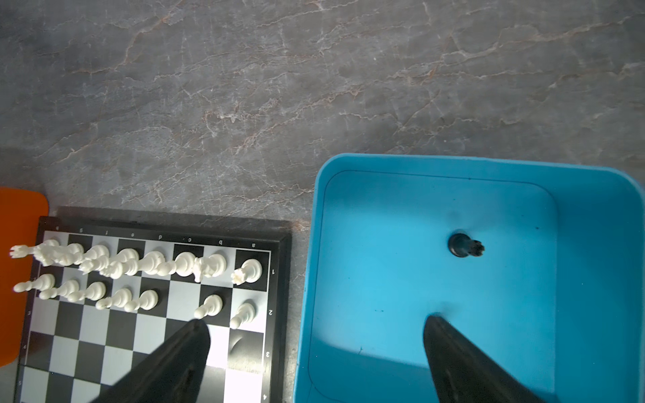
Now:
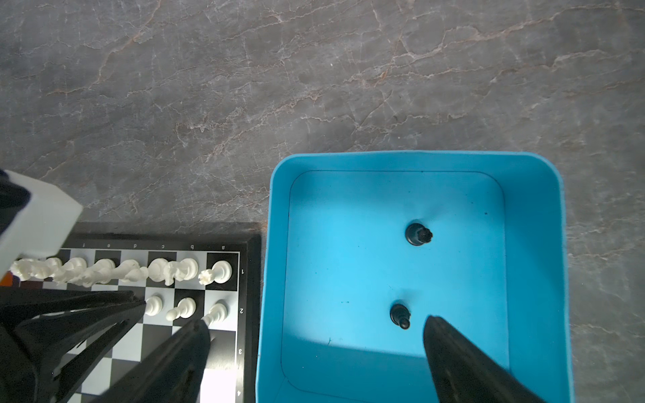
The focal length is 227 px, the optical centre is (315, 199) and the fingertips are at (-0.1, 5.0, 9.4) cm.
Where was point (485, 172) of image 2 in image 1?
[540, 184]
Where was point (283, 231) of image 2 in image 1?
[319, 232]
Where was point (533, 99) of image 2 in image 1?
[597, 108]
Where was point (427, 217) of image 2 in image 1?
[473, 228]
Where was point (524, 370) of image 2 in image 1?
[574, 398]
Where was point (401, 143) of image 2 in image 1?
[447, 147]
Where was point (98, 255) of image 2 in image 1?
[121, 244]
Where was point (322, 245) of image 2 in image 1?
[358, 249]
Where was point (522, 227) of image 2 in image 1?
[583, 245]
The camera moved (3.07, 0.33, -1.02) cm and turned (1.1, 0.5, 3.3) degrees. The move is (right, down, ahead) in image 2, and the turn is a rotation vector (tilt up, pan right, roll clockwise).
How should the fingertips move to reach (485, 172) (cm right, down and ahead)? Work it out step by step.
In image 1: (540, 184)
Lens distortion: small
Without the rotation = (540, 184) rotated by (-1.1, -0.5, -3.3) degrees = (535, 176)
Shift in x = 535 - 485 = 50 px
Pixels from centre = 535 - 315 = 220 px
Depth = (focal length * move right - pixels from centre * move ahead) / shift = (227 * 3.07 - 220 * (-1.02)) / 50 = (696.89 - (-224.4)) / 50 = 921.29 / 50 = 18.4 cm
Right of the camera = (x - centre x) * depth / focal length = (485 - 315) * 18.4 / 227 = 13.8 cm
Down from the camera = (y - centre y) * depth / focal length = (172 - 199) * 18.4 / 227 = -2.2 cm
Offset = (right, down, depth) - fingertips = (13.8, -2.2, 18.4) - (-0.1, 5.0, 9.4) = (13.9, -7.2, 9.0) cm
Between the fingers? no
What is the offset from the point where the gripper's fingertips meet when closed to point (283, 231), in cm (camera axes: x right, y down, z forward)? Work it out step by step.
In image 1: (319, 232)
Lens distortion: small
Without the rotation = (319, 232) rotated by (-1.1, -0.5, -3.3) degrees = (319, 236)
Shift in x = 319 - 283 = 36 px
Pixels from centre = 319 - 315 = 4 px
Depth = (focal length * move right - pixels from centre * move ahead) / shift = (227 * 3.07 - 4 * (-1.02)) / 36 = (696.89 - (-4.08)) / 36 = 700.97 / 36 = 19.5 cm
Right of the camera ≈ -2.7 cm
Down from the camera ≈ 2.6 cm
Offset = (right, down, depth) - fingertips = (-2.7, 2.6, 19.5) - (-0.1, 5.0, 9.4) = (-2.6, -2.4, 10.1) cm
Between the fingers? no
